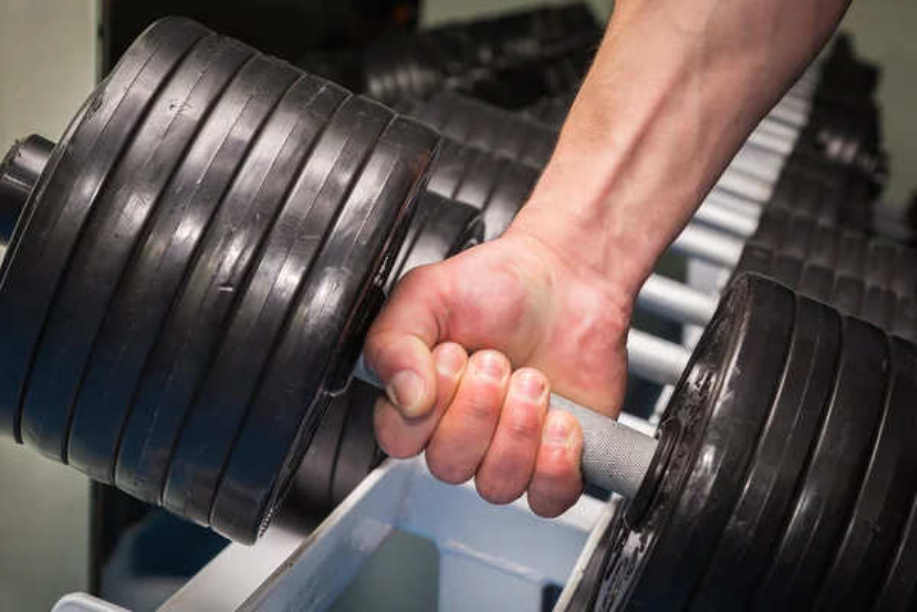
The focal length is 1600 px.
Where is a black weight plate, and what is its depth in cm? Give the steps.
Pixel: (116, 240)
Opposite edges: (28, 442), (211, 35)
Size in the image = sqrt((211 - 28)^2 + (442 - 35)^2) = 446 px
True size: about 20.8 cm
Depth = focal length * true size / size in the image = 1600 * 20.8 / 446 = 74.6 cm
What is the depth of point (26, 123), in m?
0.85
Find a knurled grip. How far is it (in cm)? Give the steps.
Pixel: (601, 442)
Opposite edges: (359, 360), (647, 464)
Size in the image = sqrt((647 - 359)^2 + (464 - 360)^2) = 306 px
True size: about 15.4 cm
Depth = focal length * true size / size in the image = 1600 * 15.4 / 306 = 80.5 cm
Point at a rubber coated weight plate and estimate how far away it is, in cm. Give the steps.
Pixel: (251, 319)
Opposite edges: (171, 508), (367, 101)
Size in the image = sqrt((367 - 171)^2 + (508 - 101)^2) = 452 px
True size: about 21.2 cm
Depth = focal length * true size / size in the image = 1600 * 21.2 / 452 = 75.0 cm
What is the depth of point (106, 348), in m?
0.74
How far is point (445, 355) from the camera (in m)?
0.82
